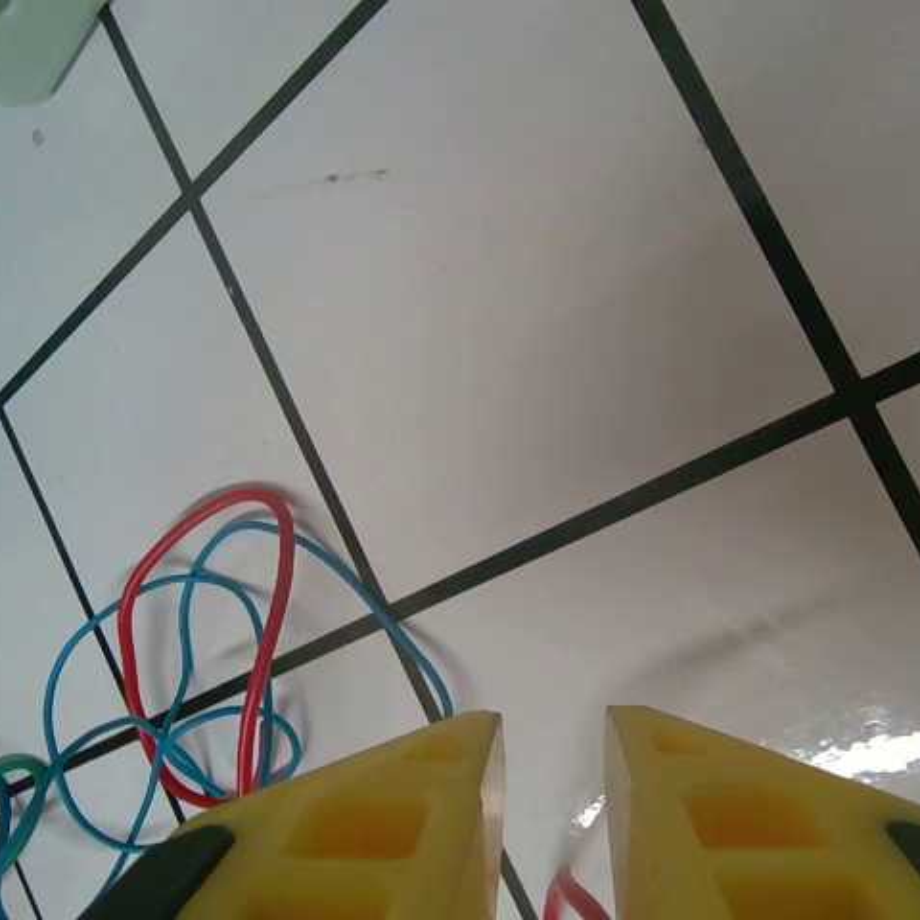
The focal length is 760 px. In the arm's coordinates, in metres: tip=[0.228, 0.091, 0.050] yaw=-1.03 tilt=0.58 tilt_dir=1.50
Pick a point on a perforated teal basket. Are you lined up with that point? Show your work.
Perforated teal basket: at (4, 52)
Where the gripper would land: (667, 638)
Offset right in the picture ≈ -0.137 m
Offset up in the picture ≈ 0.113 m
Picture right, in the arm's axes = (cos(yaw), sin(yaw)) = (cos(-1.03), sin(-1.03)) = (0.515, -0.857)
Picture up, in the arm's axes = (-sin(yaw), cos(yaw)) = (0.857, 0.515)
Move = offset right × picture right + offset up × picture up = -0.137 × (0.515, -0.857) + 0.113 × (0.857, 0.515) = (0.026, 0.176) m
Goal = tip + move = (0.228, 0.091) + (0.026, 0.176) = (0.254, 0.267) m
Distance to move = √(0.026² + 0.176²) = 0.178 m
Lined up (within 0.02 m)? 0.178 ≥ 0.02, so no
